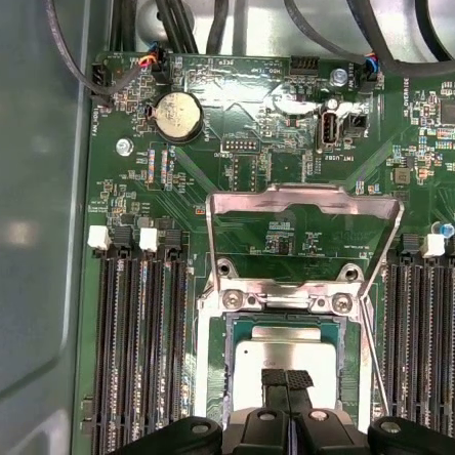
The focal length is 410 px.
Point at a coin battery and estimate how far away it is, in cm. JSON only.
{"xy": [177, 114], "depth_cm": 17.6}
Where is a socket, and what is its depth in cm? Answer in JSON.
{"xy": [281, 325], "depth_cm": 17.1}
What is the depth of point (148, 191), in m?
0.18
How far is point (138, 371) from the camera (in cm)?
17.4
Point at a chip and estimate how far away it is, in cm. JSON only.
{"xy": [287, 352], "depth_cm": 16.8}
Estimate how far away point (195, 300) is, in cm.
17.6
